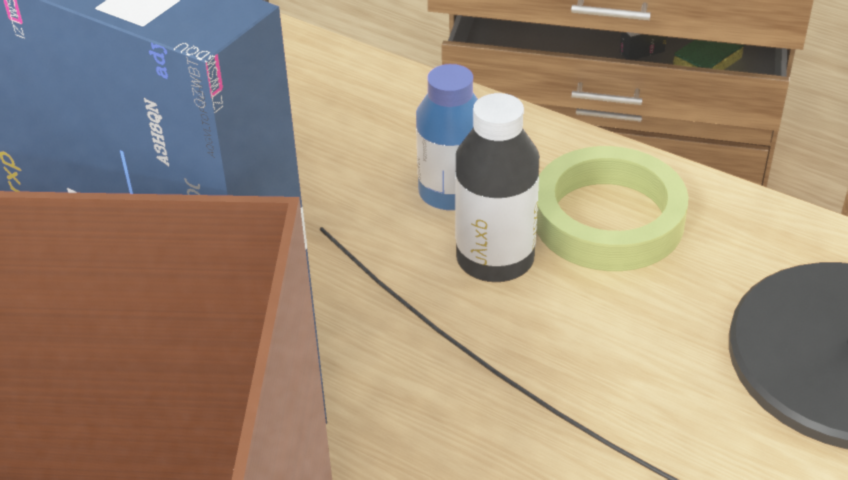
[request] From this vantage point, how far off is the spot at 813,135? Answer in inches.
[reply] approx. 94.9 inches
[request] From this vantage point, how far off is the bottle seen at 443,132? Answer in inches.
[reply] approx. 32.8 inches
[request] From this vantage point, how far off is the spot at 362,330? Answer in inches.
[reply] approx. 31.3 inches
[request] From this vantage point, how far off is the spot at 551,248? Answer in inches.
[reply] approx. 33.3 inches
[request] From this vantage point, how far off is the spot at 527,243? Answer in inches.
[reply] approx. 32.0 inches
